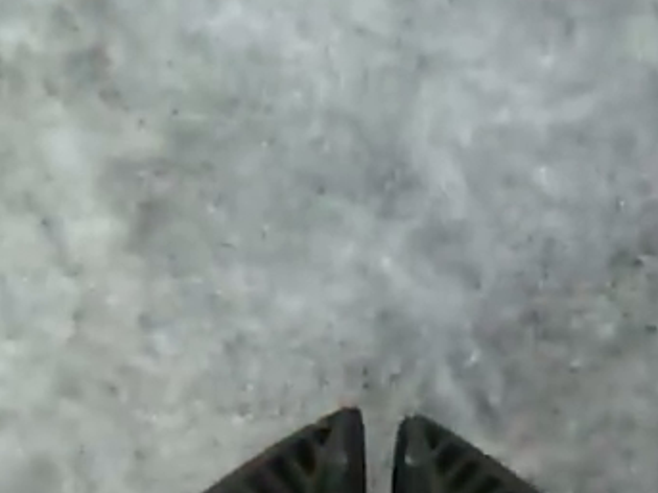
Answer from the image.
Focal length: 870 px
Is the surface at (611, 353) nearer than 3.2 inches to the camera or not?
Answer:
nope
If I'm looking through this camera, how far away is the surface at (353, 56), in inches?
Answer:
5.5
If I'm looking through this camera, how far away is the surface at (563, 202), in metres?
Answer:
0.139
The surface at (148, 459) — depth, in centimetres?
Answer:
13.4
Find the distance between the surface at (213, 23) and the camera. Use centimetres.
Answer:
13.9
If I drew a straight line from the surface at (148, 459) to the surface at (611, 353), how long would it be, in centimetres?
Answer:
7.5
